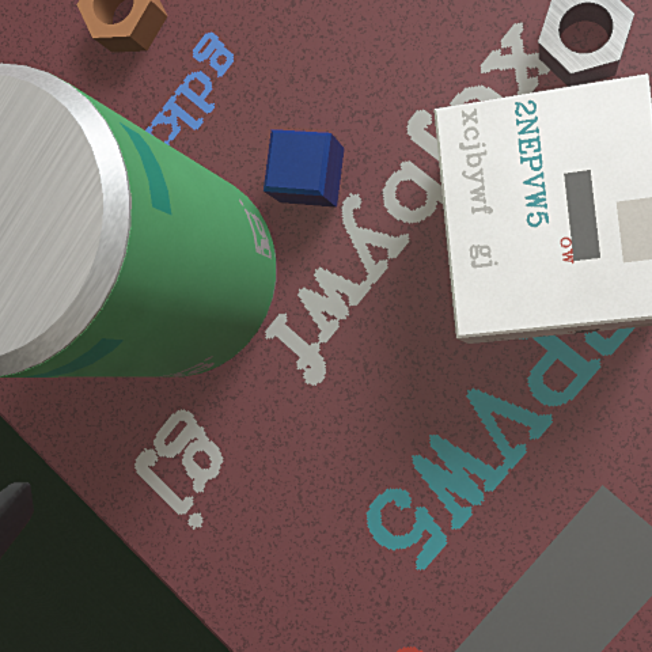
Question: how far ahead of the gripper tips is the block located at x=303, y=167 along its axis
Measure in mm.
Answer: 170 mm

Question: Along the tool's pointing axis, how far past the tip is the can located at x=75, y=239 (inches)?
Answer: 3.2 in

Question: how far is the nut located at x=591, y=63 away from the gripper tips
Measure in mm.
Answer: 189 mm

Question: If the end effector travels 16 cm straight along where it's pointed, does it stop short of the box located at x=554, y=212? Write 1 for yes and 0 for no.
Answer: 0

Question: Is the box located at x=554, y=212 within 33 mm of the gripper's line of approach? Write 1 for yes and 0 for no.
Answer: 0

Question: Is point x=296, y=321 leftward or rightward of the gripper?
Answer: left

